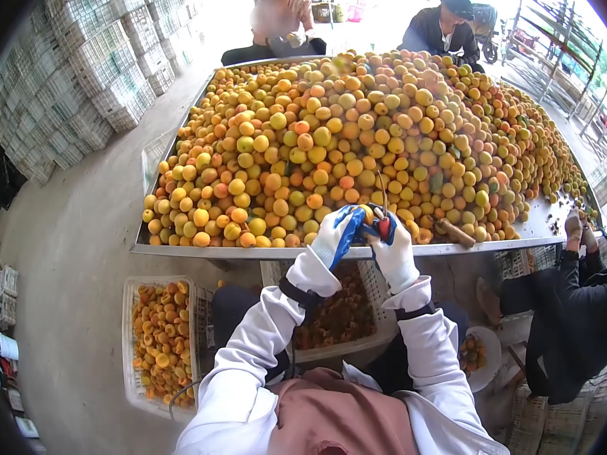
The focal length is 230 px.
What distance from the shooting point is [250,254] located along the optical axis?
0.54 metres

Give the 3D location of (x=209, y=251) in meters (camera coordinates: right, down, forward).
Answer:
(-0.229, 0.058, 0.534)

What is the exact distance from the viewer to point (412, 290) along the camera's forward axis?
33.9 cm

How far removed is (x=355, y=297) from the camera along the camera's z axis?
2.716 feet

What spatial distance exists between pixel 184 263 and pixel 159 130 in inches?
45.74

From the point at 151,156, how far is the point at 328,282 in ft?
3.93

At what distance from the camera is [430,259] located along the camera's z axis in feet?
3.01

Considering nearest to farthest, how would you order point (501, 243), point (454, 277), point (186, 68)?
point (501, 243)
point (454, 277)
point (186, 68)

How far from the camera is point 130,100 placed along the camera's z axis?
1.34 metres

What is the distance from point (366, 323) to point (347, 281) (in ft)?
0.60

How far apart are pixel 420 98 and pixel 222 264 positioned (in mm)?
929

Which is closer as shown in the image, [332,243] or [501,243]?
[332,243]

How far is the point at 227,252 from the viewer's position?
535 millimetres

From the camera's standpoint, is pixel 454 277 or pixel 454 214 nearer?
pixel 454 214

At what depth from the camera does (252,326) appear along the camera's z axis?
0.36 meters

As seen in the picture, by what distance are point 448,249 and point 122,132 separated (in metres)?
2.46

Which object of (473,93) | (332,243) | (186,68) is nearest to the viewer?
(332,243)

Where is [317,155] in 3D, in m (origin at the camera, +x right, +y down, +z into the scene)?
(0.035, -0.186, 0.579)

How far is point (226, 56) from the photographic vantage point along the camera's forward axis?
109.2 centimetres

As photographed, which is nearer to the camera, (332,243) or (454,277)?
(332,243)

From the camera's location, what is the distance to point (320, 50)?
106.9cm

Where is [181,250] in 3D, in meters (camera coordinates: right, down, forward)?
(-0.309, 0.058, 0.529)

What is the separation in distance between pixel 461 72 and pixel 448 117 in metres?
0.35
